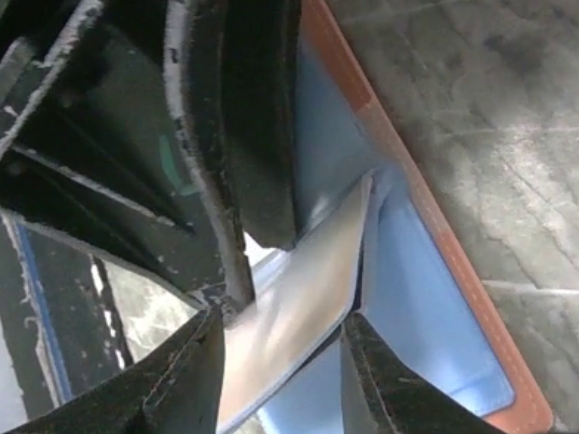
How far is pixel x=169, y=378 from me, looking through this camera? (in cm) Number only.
10

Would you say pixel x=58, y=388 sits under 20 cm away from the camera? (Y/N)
N.

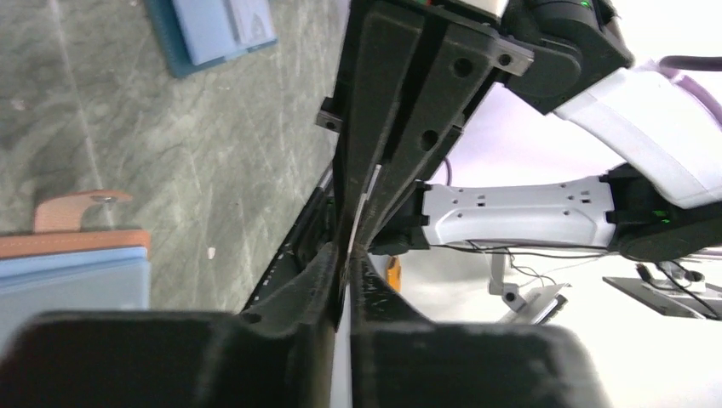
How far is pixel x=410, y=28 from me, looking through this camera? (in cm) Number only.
14

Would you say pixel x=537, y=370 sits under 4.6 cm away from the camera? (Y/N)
Y.

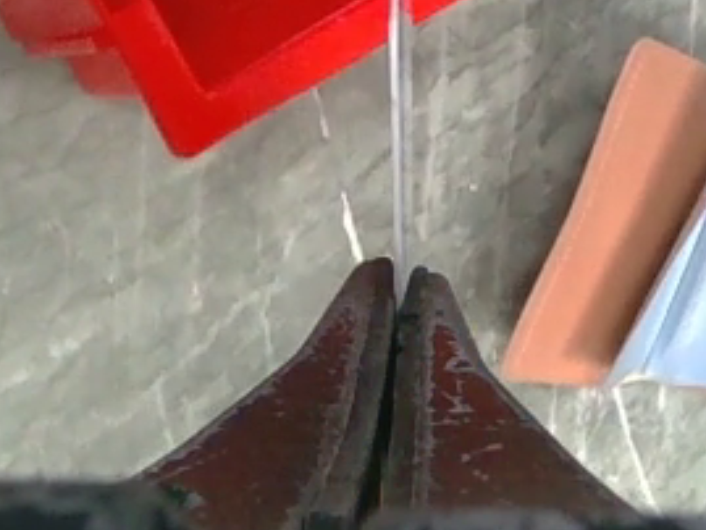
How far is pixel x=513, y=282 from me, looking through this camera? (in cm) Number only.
36

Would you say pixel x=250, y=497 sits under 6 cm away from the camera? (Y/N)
N.

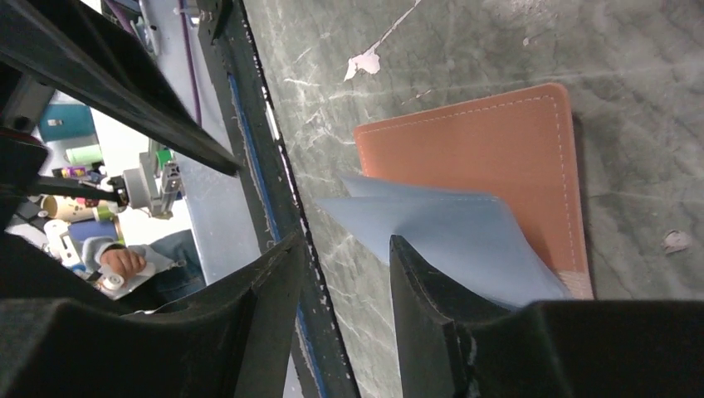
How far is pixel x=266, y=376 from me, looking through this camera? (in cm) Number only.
9

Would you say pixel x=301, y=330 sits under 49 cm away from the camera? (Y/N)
Y.

